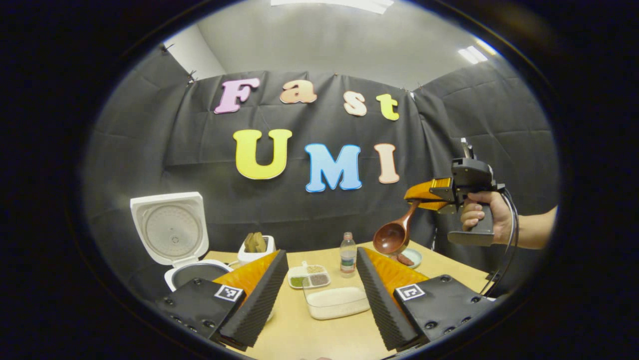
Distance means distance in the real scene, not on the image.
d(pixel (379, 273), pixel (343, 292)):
55.2 cm
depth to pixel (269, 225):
88.9 cm
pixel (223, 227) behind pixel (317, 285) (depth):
29.1 cm
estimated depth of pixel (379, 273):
9.2 cm
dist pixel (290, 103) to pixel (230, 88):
48.2 cm
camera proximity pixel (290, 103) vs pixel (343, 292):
pixel (343, 292)
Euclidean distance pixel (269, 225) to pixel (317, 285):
50.8 cm
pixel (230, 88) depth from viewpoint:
80.6 cm
